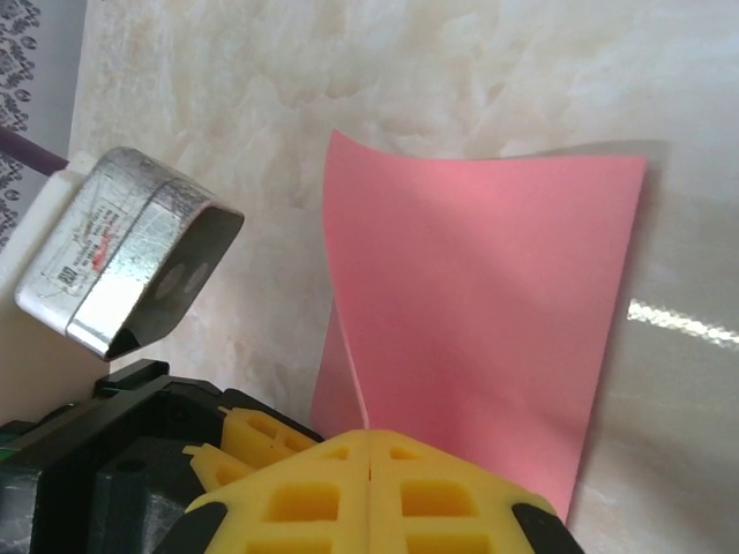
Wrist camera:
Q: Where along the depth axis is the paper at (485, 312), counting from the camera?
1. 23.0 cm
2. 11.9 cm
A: 2
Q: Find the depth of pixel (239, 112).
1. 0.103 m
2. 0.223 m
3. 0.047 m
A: 2
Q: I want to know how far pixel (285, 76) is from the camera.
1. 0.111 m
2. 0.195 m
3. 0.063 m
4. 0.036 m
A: 2
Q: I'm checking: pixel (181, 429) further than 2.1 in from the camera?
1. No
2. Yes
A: 2
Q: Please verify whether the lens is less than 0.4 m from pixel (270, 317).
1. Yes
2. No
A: 1
